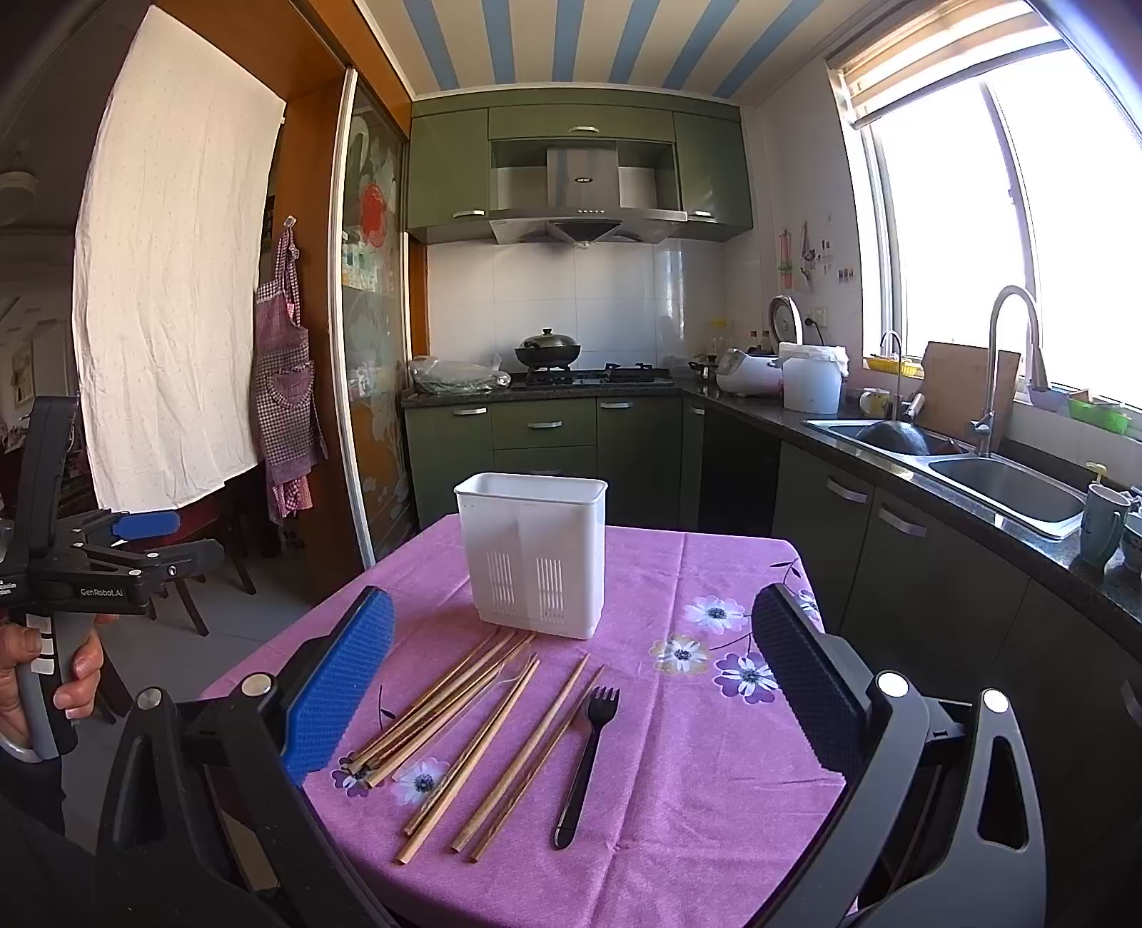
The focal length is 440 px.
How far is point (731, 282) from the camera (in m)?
2.248
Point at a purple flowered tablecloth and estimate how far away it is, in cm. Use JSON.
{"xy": [714, 750], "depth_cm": 28.2}
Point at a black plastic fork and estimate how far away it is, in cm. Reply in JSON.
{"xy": [585, 764], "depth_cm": 28.1}
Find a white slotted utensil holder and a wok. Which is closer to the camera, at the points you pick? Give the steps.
White slotted utensil holder: pixel (533, 553), depth ≈ 41.4 cm
Wok: pixel (547, 350), depth ≈ 200.4 cm
Depths: 41.4 < 200.4
Closer: white slotted utensil holder
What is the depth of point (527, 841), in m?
0.215
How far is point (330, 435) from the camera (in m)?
1.355
